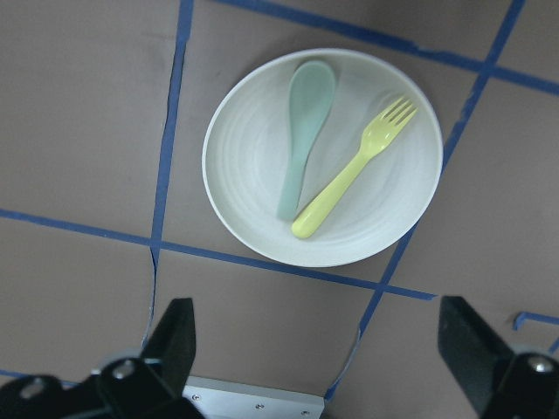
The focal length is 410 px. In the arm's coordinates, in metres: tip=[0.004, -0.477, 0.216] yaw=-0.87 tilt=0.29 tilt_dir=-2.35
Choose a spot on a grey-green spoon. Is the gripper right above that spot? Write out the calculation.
Grey-green spoon: pixel (300, 131)
Where the gripper would land: (297, 134)
Offset right in the picture ~ 0.003 m
Offset up in the picture ~ 0.002 m
Picture right, in the arm's axes = (cos(yaw), sin(yaw)) = (cos(-0.87), sin(-0.87)) = (0.645, -0.764)
Picture up, in the arm's axes = (-sin(yaw), cos(yaw)) = (0.764, 0.645)
Move = offset right * picture right + offset up * picture up = 0.003 * (0.645, -0.764) + 0.002 * (0.764, 0.645) = (0.003, -0.001) m
Goal = tip + move = (0.004, -0.477) + (0.003, -0.001) = (0.007, -0.478) m
Distance to move = sqrt(0.003**2 + (-0.001)**2) = 0.003 m
Lined up (within 0.02 m)? 0.003 < 0.02, so yes
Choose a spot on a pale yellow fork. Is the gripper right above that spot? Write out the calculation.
Pale yellow fork: pixel (354, 166)
Where the gripper would land: (297, 134)
Offset right in the picture ~ 0.049 m
Offset up in the picture ~ -0.028 m
Picture right, in the arm's axes = (cos(yaw), sin(yaw)) = (cos(-0.87), sin(-0.87)) = (0.645, -0.764)
Picture up, in the arm's axes = (-sin(yaw), cos(yaw)) = (0.764, 0.645)
Move = offset right * picture right + offset up * picture up = 0.049 * (0.645, -0.764) + (-0.028) * (0.764, 0.645) = (0.010, -0.055) m
Goal = tip + move = (0.004, -0.477) + (0.010, -0.055) = (0.014, -0.532) m
Distance to move = sqrt(0.010**2 + (-0.055)**2) = 0.056 m
Lined up (within 0.02 m)? 0.056 >= 0.02, so no
